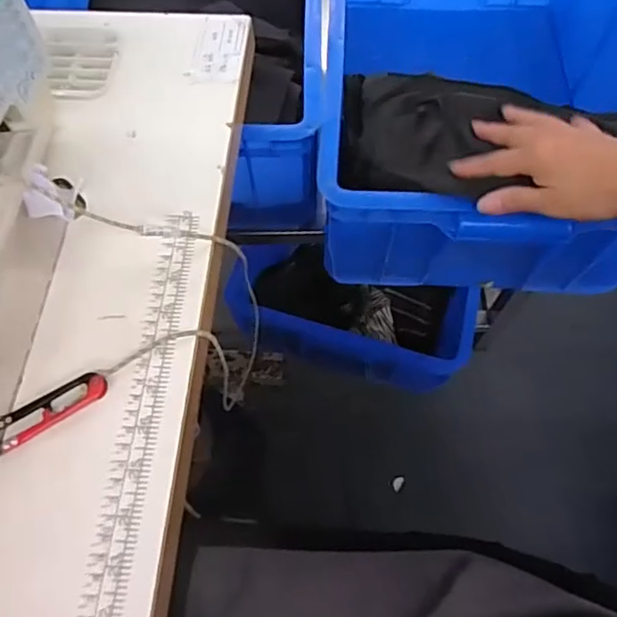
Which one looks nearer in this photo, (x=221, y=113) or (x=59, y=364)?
(x=59, y=364)

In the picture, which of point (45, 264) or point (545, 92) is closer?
point (45, 264)

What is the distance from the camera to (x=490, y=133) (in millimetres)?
498

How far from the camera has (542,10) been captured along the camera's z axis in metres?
0.835

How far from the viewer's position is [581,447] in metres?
1.045

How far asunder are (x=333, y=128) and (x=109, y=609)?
417mm

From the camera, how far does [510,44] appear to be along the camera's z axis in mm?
864

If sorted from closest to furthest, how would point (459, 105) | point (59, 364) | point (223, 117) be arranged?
point (59, 364) → point (223, 117) → point (459, 105)

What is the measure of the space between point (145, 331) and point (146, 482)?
0.311 ft

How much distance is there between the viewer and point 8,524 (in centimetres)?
34.5

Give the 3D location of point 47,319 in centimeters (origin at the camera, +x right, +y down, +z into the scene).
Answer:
(-18.0, 0.6, 39.5)

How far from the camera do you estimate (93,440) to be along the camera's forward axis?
359 millimetres

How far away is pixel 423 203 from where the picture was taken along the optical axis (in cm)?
51.6

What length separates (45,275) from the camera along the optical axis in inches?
16.50

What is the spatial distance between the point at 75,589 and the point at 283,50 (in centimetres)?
58.9

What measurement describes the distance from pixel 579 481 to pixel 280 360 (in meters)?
0.560

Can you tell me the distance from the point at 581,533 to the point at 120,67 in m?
1.032

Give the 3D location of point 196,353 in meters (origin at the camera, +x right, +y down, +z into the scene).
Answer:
(-0.074, 0.028, 0.384)

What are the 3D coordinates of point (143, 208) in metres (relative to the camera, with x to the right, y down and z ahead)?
(-0.125, -0.077, 0.425)

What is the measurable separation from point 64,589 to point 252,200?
426mm

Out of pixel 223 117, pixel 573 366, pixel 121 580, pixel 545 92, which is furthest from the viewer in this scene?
pixel 573 366

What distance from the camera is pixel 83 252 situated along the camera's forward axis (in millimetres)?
411
